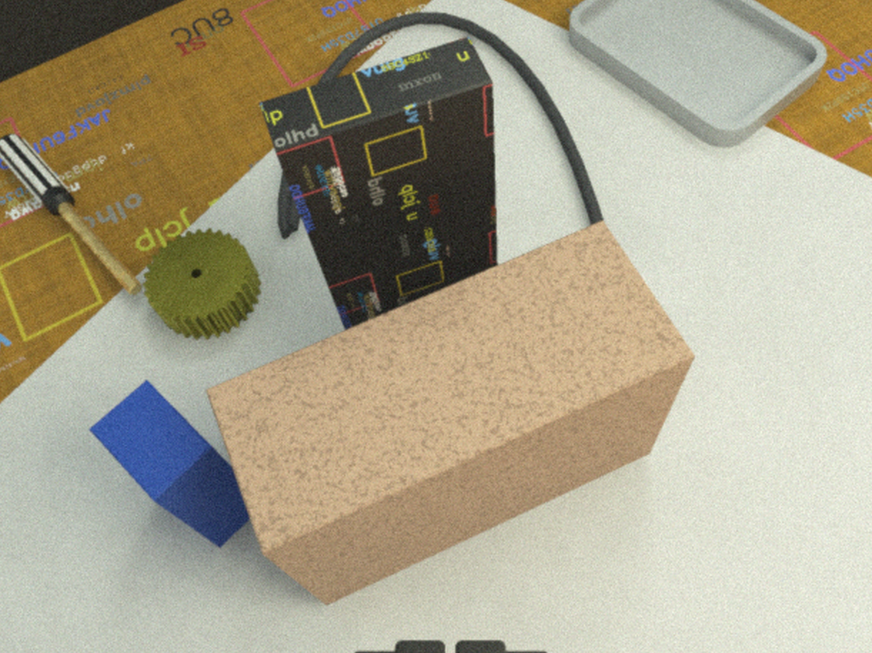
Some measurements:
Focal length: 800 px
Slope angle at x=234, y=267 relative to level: 0 deg
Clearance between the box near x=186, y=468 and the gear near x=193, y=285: 6 centimetres
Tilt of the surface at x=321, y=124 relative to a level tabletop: 1 deg
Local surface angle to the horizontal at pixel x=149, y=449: 0 deg
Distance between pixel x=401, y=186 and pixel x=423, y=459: 9 centimetres
